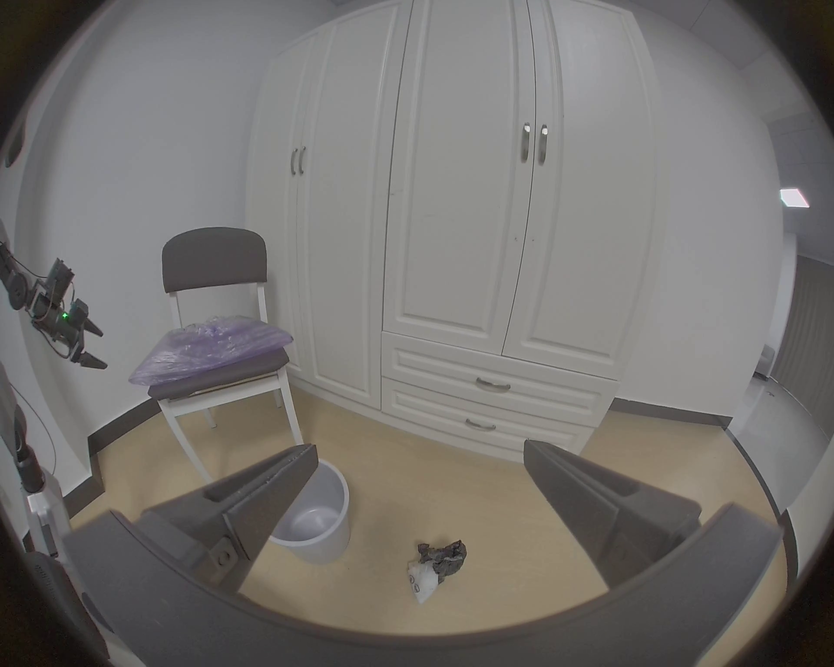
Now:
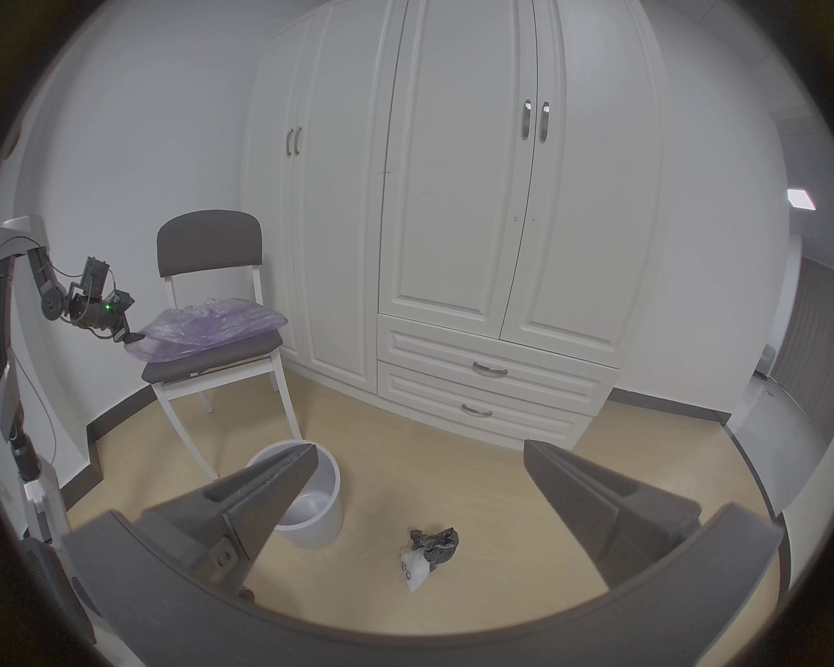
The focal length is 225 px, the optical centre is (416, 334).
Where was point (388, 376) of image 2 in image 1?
[392, 392]
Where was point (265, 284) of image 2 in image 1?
[269, 302]
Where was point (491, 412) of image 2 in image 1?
[494, 426]
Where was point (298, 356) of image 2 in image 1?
[302, 372]
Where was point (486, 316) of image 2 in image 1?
[488, 333]
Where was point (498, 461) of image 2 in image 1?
[502, 474]
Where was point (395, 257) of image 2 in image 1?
[399, 277]
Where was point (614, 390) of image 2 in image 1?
[615, 400]
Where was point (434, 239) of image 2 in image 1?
[437, 259]
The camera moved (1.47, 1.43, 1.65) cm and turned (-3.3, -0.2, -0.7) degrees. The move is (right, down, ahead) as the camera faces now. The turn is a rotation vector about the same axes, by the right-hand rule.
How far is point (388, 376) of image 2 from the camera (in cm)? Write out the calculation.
Same point in image 1: (392, 392)
Lens distortion: small
With the camera's turn undone = (392, 392) rotated by (3.3, 0.2, 0.7) degrees = (392, 378)
Shift in x = 392 - 388 = 4 px, too small to triangulate
Depth ≈ 85.2 cm
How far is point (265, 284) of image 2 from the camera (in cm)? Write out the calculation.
Same point in image 1: (269, 302)
Lens distortion: too large to triangulate
Depth ≈ 92.7 cm
